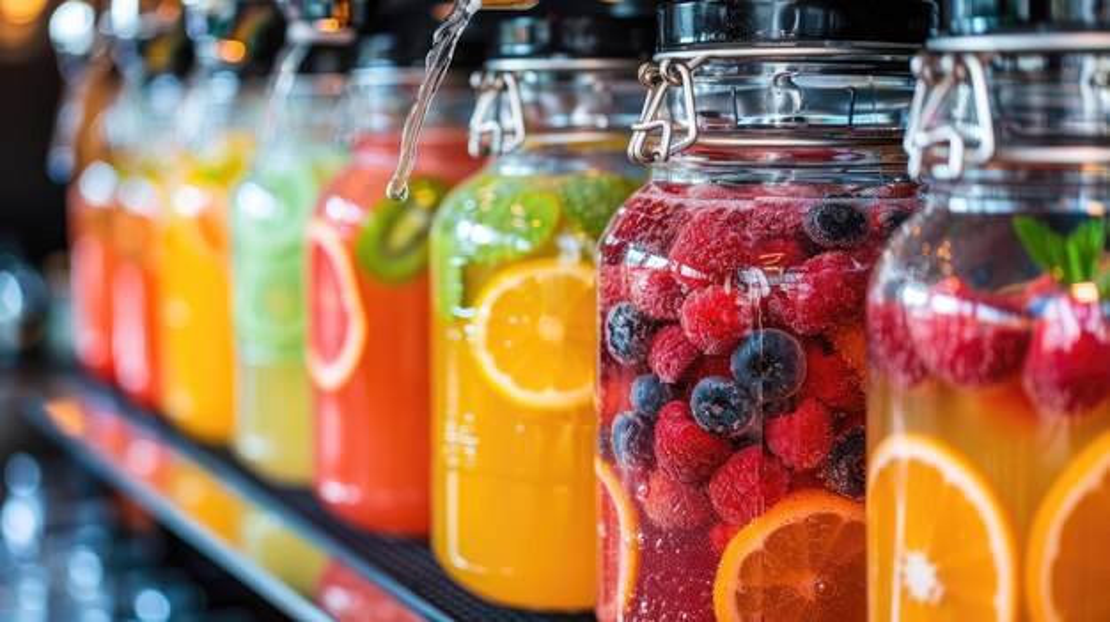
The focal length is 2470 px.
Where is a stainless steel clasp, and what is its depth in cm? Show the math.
Pixel: (951, 114)
Opposite edges: (944, 178), (956, 52)
Size in the image = √((956 - 944)² + (178 - 52)²) = 127 px
Actual size ≈ 3.6 cm
Distance = focal length × actual size / size in the image = 2470 × 3.6 / 127 = 70.0 cm
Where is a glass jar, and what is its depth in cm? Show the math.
Pixel: (527, 321)
Opposite edges: (506, 603), (559, 18)
Size in the image = √((559 - 506)² + (603 - 18)²) = 587 px
Actual size ≈ 22.0 cm
Distance = focal length × actual size / size in the image = 2470 × 22.0 / 587 = 92.6 cm
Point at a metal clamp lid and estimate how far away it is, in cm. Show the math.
Pixel: (681, 78)
Opposite edges: (632, 128), (915, 46)
Size in the image = √((915 - 632)² + (128 - 46)²) = 295 px
Actual size ≈ 9.6 cm
Distance = focal length × actual size / size in the image = 2470 × 9.6 / 295 = 80.4 cm
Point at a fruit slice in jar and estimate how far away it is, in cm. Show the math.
Pixel: (334, 311)
Opposite edges: (327, 225), (337, 387)
Size in the image = √((337 - 327)² + (387 - 225)²) = 162 px
Actual size ≈ 7.0 cm
Distance = focal length × actual size / size in the image = 2470 × 7.0 / 162 = 106.7 cm
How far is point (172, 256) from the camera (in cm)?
133.3
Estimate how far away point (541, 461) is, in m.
0.922
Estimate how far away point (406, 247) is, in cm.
103.6
